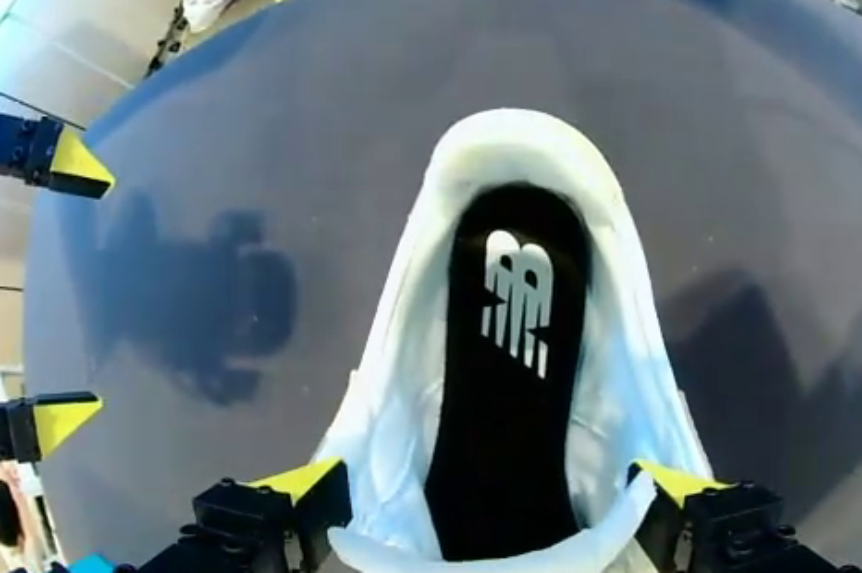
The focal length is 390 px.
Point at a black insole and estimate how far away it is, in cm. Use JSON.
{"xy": [496, 440], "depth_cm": 15.9}
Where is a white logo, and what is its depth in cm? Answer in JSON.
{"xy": [515, 300], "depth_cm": 16.1}
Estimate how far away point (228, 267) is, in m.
0.231
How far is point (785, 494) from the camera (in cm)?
17.7
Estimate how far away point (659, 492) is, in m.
0.078
